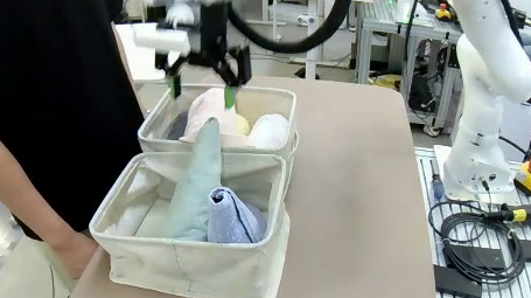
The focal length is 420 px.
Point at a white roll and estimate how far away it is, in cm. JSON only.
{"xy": [270, 131], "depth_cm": 82.5}
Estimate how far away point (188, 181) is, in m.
0.675
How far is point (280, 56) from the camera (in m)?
3.532
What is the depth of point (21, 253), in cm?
200.9
